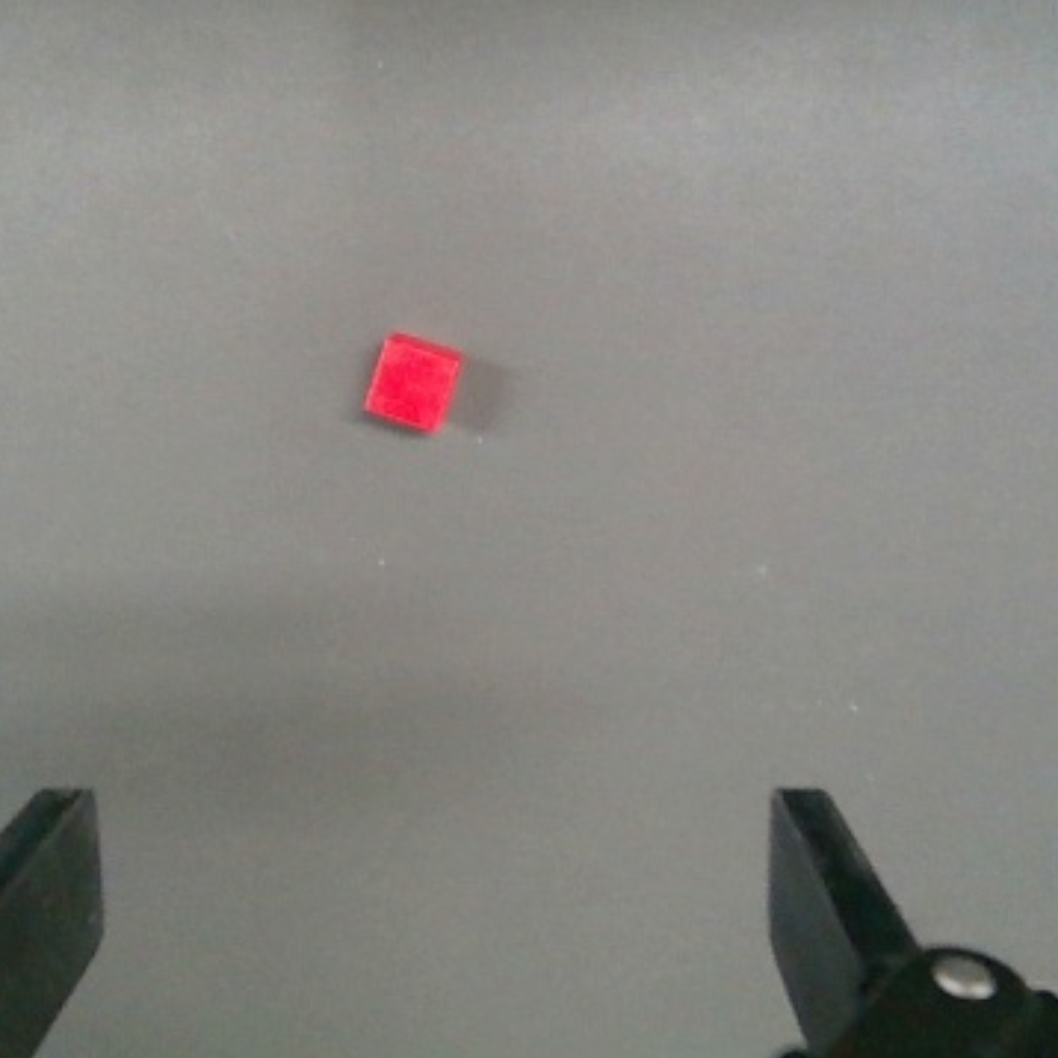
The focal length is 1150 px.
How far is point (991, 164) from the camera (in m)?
0.539
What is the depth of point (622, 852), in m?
0.601
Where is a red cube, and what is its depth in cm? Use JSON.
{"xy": [415, 376], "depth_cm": 55.4}
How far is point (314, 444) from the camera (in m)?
0.574
